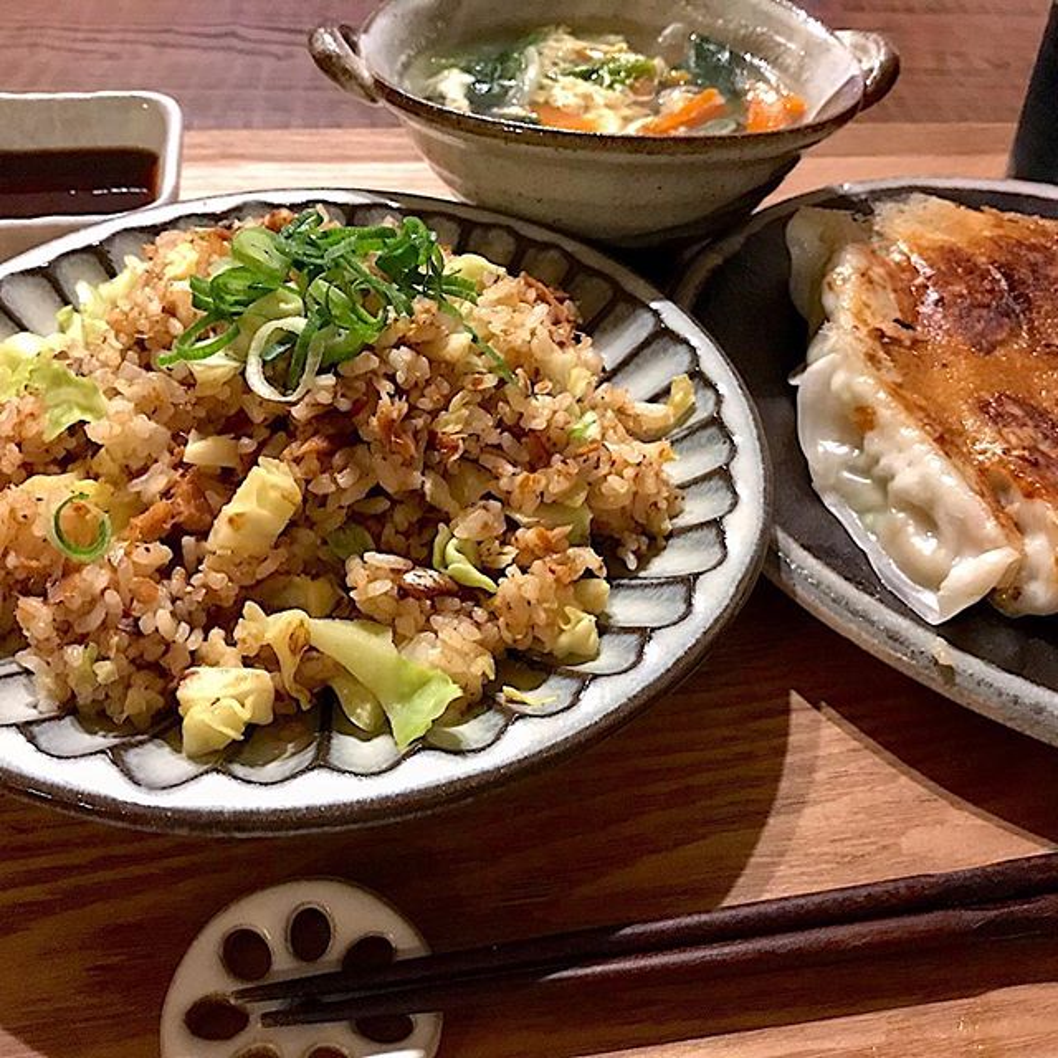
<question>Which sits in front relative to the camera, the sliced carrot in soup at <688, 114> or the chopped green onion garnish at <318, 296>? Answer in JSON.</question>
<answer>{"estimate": "chopped green onion garnish"}</answer>
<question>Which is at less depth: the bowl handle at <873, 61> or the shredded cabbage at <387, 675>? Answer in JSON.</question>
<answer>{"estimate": "shredded cabbage"}</answer>
